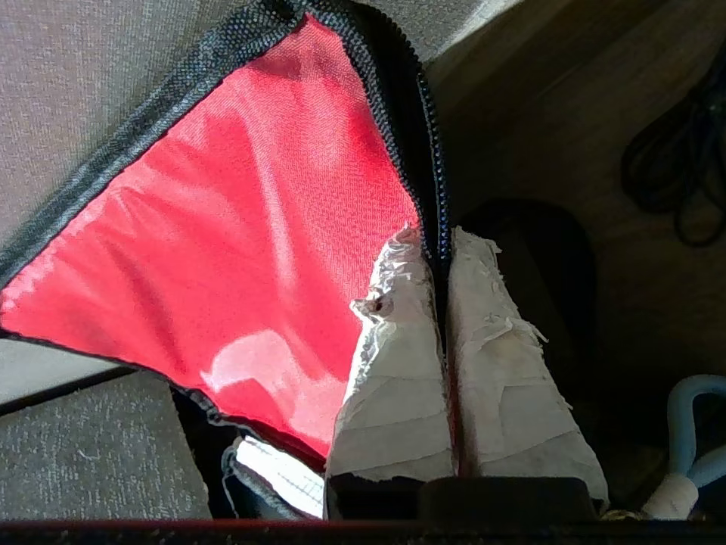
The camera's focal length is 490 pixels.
The distance between the camera and the point at column 94, row 23 comes out to 13.9 cm.
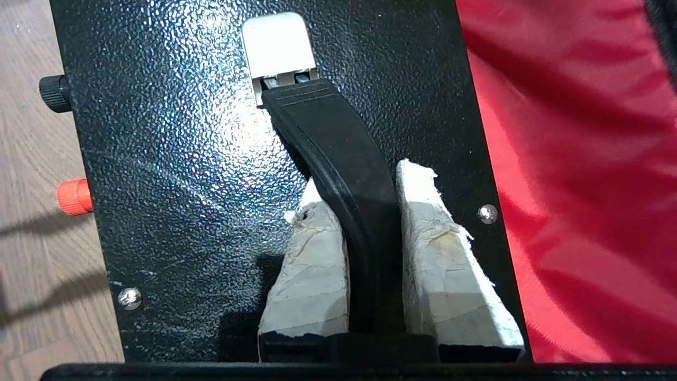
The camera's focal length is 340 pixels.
The distance between the camera and the point at column 232, row 330 comes out to 14.2 cm.
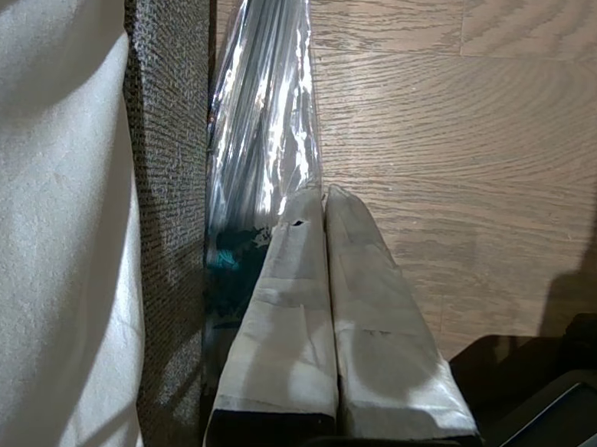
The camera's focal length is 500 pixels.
The distance between the camera and the point at column 576, row 431 comes out to 34.0 cm.
